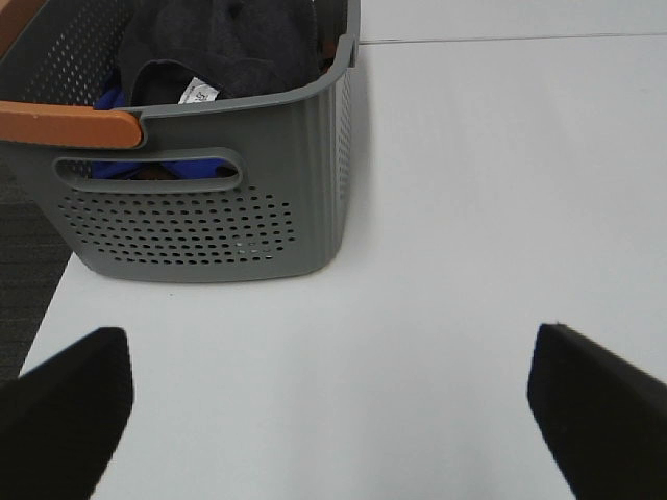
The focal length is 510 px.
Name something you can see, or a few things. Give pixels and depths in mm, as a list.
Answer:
- dark towel [229,47]: 502 mm
- orange handle [68,125]: 297 mm
- grey perforated basket [208,223]: 375 mm

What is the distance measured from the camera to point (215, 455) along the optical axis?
35.1 centimetres

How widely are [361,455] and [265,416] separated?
0.238 ft

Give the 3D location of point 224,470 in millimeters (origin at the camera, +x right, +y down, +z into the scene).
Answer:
(-71, 161, 344)

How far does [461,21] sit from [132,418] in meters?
0.641

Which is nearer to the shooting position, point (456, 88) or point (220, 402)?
point (220, 402)

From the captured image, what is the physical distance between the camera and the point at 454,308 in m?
0.417

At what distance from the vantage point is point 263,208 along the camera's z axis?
36.8 centimetres

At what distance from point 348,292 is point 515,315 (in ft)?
0.441

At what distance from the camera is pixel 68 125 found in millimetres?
297

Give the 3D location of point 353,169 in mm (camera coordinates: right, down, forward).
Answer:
(23, -60, 534)

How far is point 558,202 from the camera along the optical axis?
1.603 feet

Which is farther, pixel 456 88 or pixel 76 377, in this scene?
pixel 456 88

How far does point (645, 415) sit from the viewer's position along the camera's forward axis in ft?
0.273

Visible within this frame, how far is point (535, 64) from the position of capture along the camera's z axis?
645mm

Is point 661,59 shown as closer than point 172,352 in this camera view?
No

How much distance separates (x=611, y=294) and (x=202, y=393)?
330 millimetres

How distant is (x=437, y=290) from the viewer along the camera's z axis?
42.9 cm
